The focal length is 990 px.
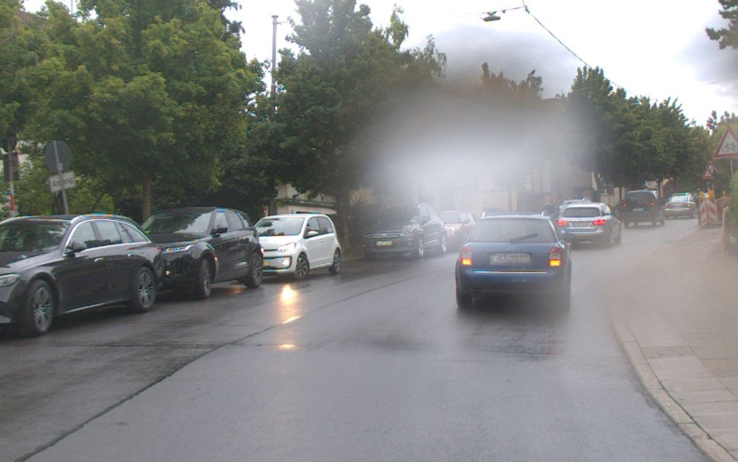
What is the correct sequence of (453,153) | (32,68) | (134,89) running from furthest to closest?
(453,153), (134,89), (32,68)

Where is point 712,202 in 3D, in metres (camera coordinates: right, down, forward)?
(15.60, -1.22, 45.11)

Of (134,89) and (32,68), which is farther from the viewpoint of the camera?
(134,89)

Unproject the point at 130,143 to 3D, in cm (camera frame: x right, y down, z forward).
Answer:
(-511, -180, 2120)

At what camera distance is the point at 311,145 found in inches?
1324

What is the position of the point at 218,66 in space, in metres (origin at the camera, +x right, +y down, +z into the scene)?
(-3.31, -3.44, 21.74)

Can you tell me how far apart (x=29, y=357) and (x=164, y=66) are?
38.1ft

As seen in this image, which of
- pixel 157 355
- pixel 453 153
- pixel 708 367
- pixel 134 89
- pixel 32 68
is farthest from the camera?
pixel 453 153

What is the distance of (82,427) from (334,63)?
88.2ft

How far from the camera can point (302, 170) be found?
33682 millimetres

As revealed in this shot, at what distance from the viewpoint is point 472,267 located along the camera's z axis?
14.2 m

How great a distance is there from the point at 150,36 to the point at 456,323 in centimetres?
1097

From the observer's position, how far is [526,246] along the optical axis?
14063 millimetres

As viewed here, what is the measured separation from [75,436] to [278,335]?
5.13 meters

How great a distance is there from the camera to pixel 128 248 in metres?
15.0

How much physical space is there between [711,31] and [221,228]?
35.7 m

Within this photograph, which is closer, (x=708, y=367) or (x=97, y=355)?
(x=708, y=367)

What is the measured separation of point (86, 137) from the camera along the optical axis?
20.4 metres

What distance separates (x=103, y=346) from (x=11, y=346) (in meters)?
1.43

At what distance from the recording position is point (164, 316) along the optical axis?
1450 cm

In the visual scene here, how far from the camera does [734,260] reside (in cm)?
2114

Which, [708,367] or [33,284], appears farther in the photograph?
[33,284]

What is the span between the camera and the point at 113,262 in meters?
14.4
